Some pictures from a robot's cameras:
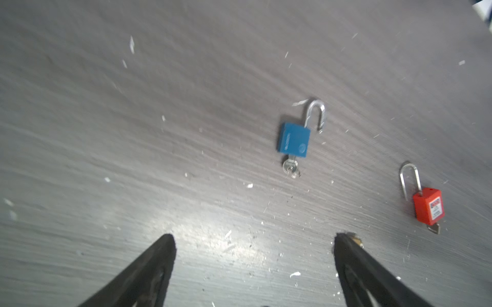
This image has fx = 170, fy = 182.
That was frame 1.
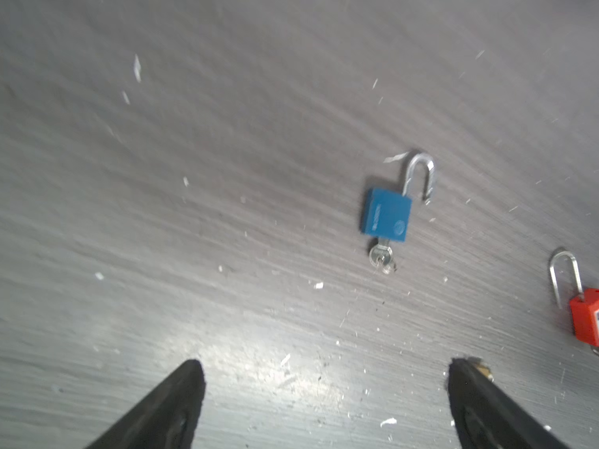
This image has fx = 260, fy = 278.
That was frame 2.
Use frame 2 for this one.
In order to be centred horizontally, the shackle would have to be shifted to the left.
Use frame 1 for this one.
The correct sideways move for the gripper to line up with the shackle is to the right.
